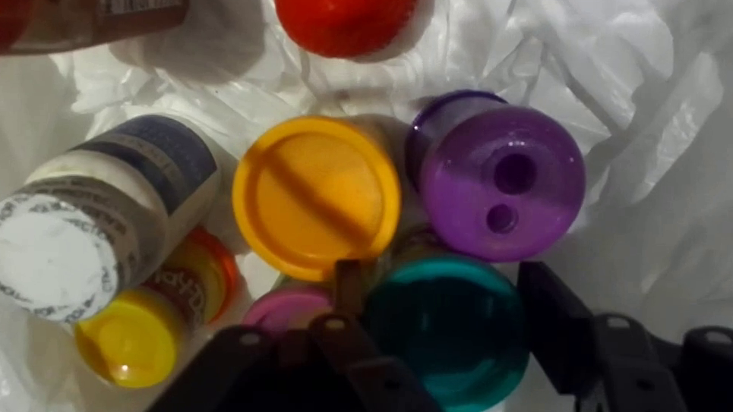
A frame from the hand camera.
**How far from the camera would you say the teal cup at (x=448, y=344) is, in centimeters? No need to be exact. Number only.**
16

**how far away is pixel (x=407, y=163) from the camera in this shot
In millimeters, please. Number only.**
202

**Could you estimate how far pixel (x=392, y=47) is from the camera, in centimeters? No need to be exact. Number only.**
20

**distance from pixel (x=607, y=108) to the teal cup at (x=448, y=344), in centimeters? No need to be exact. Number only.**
10

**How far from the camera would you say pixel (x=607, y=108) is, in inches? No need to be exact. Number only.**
8

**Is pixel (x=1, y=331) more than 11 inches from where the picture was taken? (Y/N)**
N.

